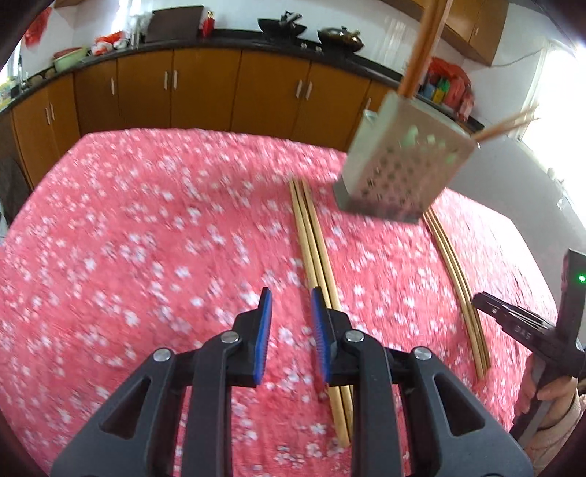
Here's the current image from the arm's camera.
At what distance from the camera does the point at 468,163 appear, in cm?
144.5 centimeters
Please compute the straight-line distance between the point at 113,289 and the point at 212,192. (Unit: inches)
5.4 inches
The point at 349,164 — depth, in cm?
23.8 centimeters
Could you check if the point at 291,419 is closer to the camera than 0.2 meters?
yes
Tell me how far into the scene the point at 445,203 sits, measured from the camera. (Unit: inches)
14.3 inches
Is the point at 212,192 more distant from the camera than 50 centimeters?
no
